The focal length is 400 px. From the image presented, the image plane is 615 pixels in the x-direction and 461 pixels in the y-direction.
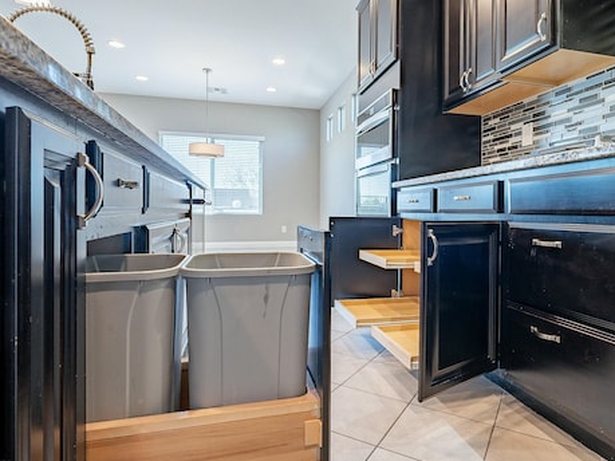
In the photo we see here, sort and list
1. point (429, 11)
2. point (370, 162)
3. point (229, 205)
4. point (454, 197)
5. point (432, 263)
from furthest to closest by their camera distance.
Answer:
point (229, 205) > point (370, 162) > point (429, 11) > point (454, 197) > point (432, 263)

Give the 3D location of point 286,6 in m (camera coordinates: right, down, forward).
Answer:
(-0.19, -2.06, 3.55)

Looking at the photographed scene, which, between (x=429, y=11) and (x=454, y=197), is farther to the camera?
(x=429, y=11)

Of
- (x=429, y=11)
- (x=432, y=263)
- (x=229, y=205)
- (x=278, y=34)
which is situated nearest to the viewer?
(x=432, y=263)

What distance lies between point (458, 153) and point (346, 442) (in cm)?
178

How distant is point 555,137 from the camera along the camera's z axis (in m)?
1.89

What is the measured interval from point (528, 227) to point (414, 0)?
5.35 feet

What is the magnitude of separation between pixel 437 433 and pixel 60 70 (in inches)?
57.5

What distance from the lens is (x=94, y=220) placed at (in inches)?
30.7

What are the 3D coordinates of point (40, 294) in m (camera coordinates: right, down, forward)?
(-0.33, 0.08, 0.53)

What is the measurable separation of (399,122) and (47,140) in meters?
1.99

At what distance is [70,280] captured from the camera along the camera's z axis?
62 centimetres

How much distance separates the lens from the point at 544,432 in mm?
1347

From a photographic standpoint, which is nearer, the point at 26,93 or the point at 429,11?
the point at 26,93

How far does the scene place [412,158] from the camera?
229 cm

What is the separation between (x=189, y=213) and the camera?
2.78 meters

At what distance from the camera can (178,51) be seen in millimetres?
4757

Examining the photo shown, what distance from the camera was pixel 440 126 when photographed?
2.35 meters

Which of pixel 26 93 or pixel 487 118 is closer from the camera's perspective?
pixel 26 93

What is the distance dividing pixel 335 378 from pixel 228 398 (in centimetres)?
117

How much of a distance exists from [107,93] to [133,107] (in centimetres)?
41

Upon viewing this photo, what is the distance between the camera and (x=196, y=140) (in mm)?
6938

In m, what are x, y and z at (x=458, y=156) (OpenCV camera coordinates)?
(0.96, -0.47, 2.39)
